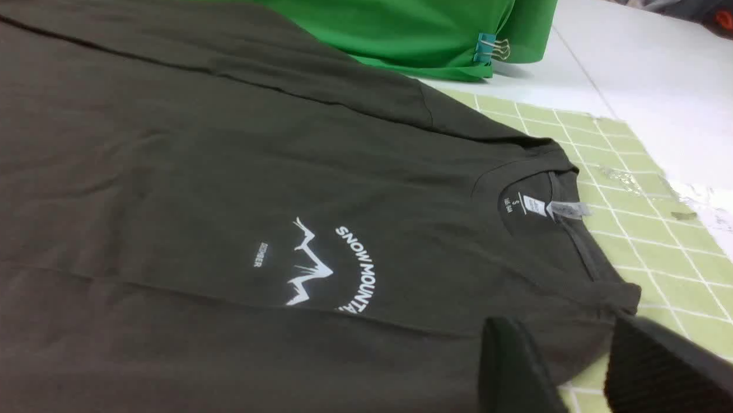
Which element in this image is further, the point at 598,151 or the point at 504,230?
the point at 598,151

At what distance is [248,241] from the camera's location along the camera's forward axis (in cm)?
34.0

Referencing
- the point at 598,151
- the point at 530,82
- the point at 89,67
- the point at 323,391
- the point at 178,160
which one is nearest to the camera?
the point at 323,391

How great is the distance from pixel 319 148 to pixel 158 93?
0.500 feet

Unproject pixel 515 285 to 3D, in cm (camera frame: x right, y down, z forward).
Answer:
(10.2, 5.4, 36.0)

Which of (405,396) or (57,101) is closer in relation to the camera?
(405,396)

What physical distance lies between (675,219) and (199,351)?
432 millimetres

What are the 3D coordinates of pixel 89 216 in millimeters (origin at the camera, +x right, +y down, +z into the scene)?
(-168, 6, 328)

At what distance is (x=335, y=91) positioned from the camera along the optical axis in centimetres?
54.9

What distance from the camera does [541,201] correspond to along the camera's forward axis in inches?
17.94

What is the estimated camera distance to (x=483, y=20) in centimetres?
64.3

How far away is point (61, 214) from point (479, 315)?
0.262 metres

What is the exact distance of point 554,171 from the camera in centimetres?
49.8

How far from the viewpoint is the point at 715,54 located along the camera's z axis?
108.4 centimetres

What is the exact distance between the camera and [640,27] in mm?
1139

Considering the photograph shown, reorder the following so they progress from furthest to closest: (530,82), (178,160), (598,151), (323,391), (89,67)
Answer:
(530,82)
(598,151)
(89,67)
(178,160)
(323,391)

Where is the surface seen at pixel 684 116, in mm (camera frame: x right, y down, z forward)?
(438, -123, 727)

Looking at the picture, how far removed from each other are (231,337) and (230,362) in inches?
0.63

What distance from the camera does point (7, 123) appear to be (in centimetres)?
38.7

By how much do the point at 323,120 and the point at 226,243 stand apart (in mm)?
195

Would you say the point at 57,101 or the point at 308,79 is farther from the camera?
the point at 308,79

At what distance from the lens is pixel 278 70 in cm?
55.5

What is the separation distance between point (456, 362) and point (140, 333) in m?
0.168
